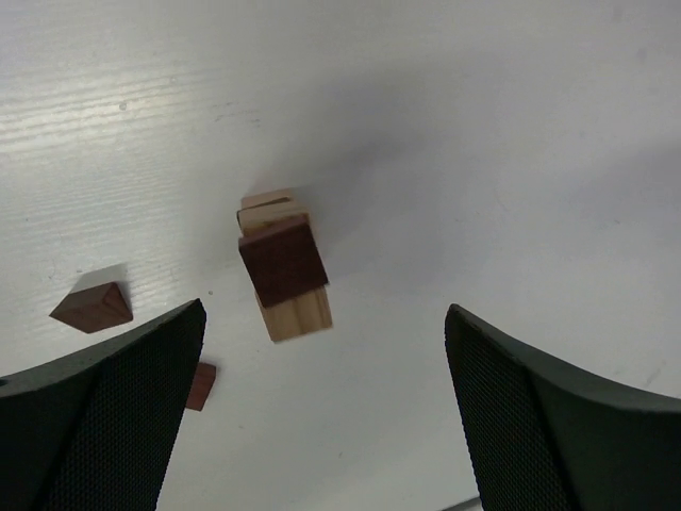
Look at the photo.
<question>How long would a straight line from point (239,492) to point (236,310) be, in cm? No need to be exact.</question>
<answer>Roughly 16 centimeters in a straight line.</answer>
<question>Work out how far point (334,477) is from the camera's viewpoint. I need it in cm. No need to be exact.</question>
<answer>Close to 35 centimeters.</answer>
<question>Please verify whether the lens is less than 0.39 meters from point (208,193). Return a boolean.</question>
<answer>True</answer>
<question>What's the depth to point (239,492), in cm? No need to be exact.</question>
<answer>Maybe 33 centimeters.</answer>
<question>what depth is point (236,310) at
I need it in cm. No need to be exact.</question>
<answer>Somewhere near 28 centimeters.</answer>
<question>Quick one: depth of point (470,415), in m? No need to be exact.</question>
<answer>The depth is 0.12 meters.</answer>
